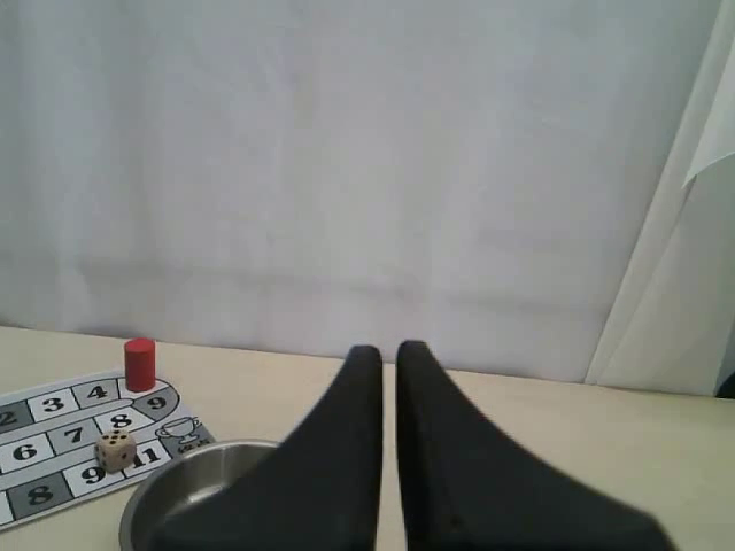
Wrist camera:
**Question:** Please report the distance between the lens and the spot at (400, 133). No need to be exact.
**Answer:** about 686 mm

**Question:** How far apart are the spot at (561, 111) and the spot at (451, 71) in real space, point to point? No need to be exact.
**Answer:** about 138 mm

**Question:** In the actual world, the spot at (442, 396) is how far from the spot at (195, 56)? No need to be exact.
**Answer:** about 656 mm

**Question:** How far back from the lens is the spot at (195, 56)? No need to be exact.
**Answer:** about 660 mm

